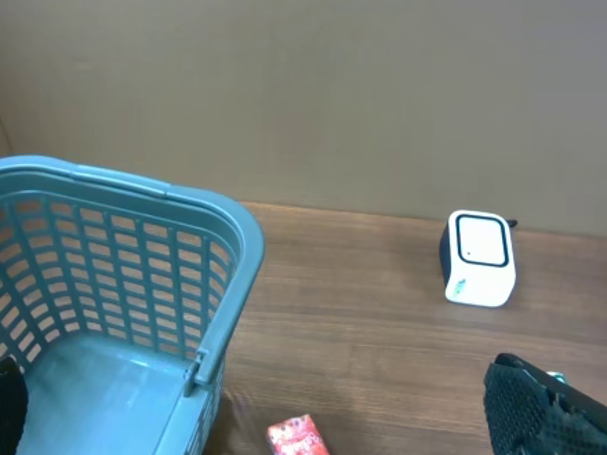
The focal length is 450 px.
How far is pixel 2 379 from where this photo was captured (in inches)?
3.11

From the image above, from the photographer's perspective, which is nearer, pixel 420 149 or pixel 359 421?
pixel 359 421

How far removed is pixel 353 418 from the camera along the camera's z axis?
547 mm

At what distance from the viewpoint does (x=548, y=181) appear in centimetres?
76.1

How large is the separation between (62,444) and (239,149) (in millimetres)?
500

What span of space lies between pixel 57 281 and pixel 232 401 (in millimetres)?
255

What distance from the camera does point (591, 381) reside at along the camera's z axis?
24.20 inches

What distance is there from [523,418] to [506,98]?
67.3 centimetres

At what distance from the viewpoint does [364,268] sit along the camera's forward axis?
2.397 ft

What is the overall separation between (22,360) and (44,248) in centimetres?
16.3

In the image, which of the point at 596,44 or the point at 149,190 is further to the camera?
the point at 596,44

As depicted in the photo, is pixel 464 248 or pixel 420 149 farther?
pixel 420 149

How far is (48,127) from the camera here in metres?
0.761

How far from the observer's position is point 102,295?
524 millimetres

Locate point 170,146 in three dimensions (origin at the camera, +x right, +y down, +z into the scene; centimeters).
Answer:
(-23.5, -14.2, 76.8)

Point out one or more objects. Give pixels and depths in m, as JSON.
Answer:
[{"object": "small red carton", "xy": [297, 441], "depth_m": 0.488}, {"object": "blue-grey lattice basket", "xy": [228, 250], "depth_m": 0.362}]

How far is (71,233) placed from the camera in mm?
430

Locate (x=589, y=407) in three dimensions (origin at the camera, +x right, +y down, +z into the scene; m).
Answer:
(0.047, 0.030, 0.078)
